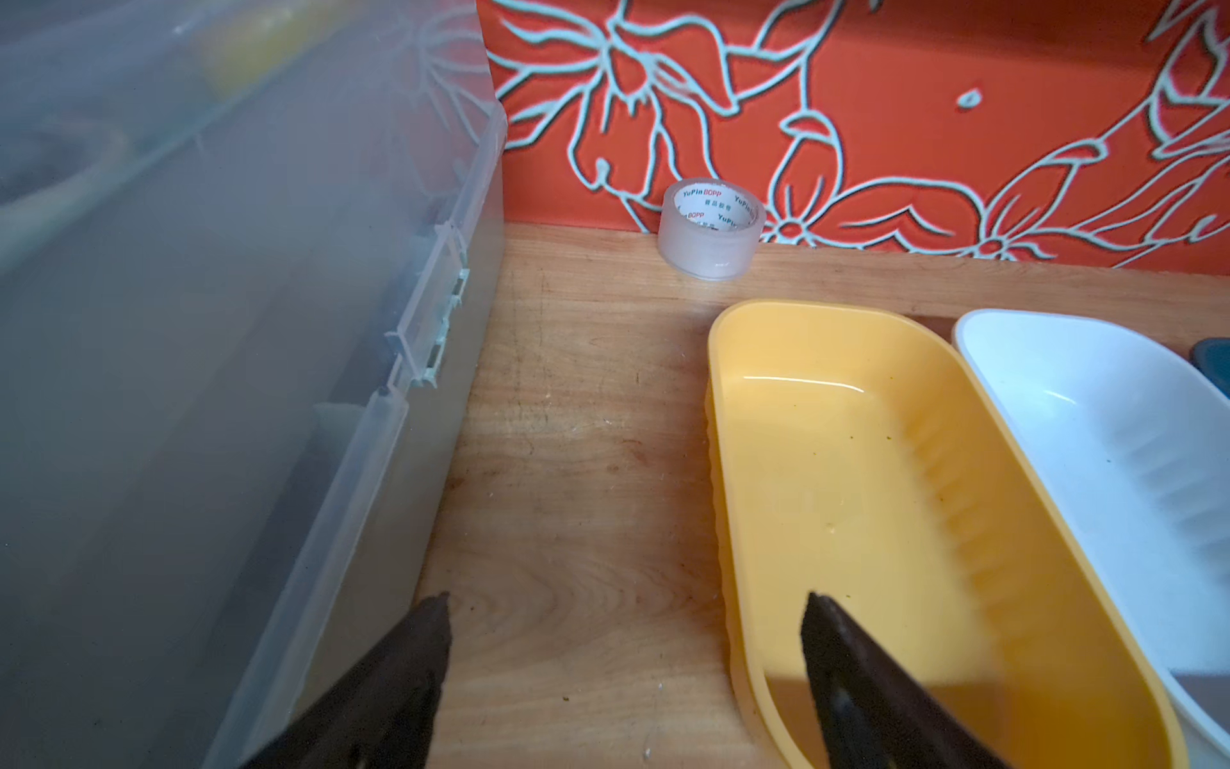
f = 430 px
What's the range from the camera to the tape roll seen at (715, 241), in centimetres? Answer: 38.2 cm.
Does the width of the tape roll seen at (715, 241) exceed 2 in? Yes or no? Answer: Yes.
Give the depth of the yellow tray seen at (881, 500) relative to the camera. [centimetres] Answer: 27.3 cm.
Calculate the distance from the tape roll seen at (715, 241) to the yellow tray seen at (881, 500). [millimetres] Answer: 229 mm.
